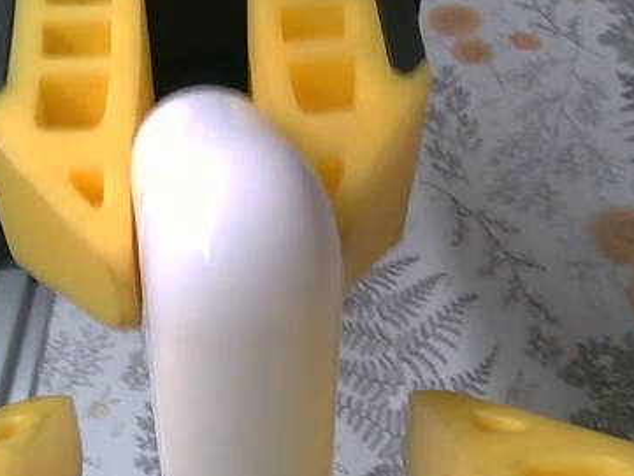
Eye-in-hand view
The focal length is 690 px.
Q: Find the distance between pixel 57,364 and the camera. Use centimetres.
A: 36.3 centimetres
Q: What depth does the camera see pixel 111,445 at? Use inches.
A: 13.2 inches
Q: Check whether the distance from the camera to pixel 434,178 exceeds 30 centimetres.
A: yes
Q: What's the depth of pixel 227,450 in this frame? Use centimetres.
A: 7.8 centimetres
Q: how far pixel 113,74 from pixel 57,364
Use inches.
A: 11.9 inches
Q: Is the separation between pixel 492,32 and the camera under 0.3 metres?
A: no
